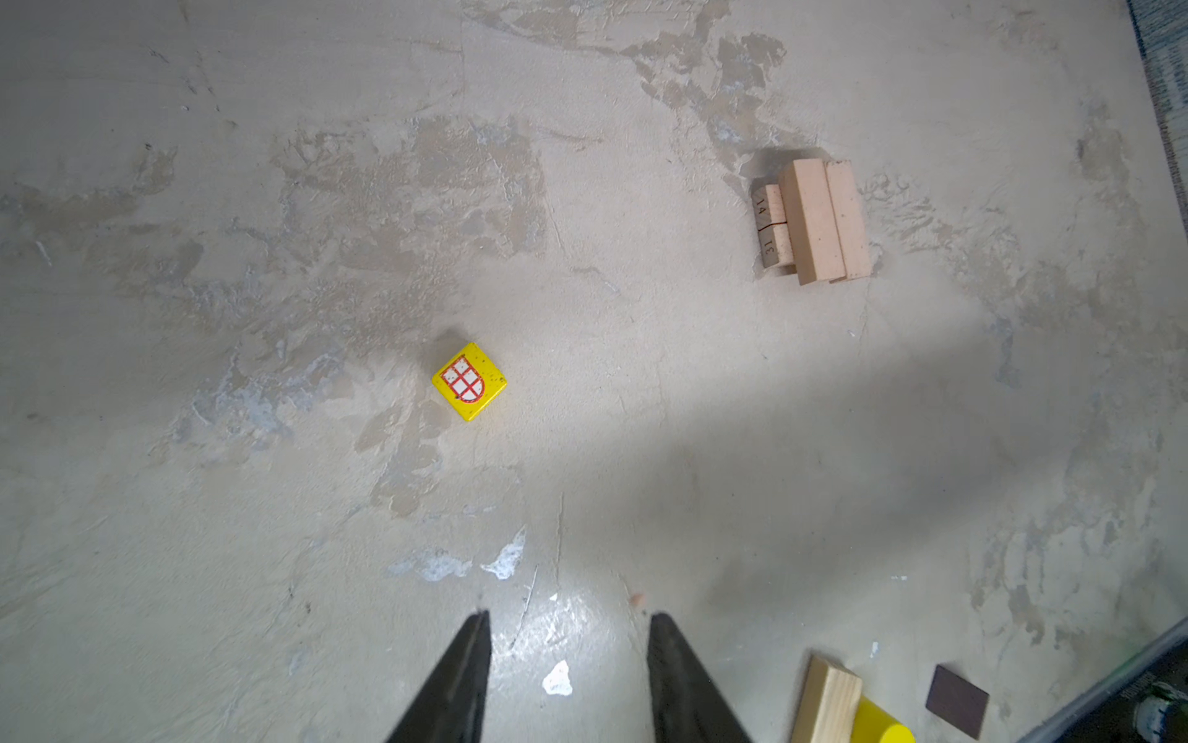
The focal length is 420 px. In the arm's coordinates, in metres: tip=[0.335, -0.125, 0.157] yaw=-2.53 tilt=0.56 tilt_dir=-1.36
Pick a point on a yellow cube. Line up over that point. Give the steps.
Yellow cube: at (468, 380)
Spot straight below the gripper: (504, 468)
Error right in the image ≈ -0.020 m
Error up in the image ≈ 0.046 m
Image right, in the arm's axes = (cos(yaw), sin(yaw)) = (cos(-2.53), sin(-2.53)) = (-0.819, -0.574)
Image up, in the arm's axes = (-sin(yaw), cos(yaw)) = (0.574, -0.819)
Move = error right × image right + error up × image up = -0.020 × (-0.819, -0.574) + 0.046 × (0.574, -0.819) = (0.043, -0.026) m
New position = tip + move = (0.335, -0.125) + (0.043, -0.026) = (0.378, -0.151) m
Distance to move = √(0.043² + (-0.026)²) = 0.050 m
Lined up before moving (within 0.02 m)? 0.050 ≥ 0.02, so no
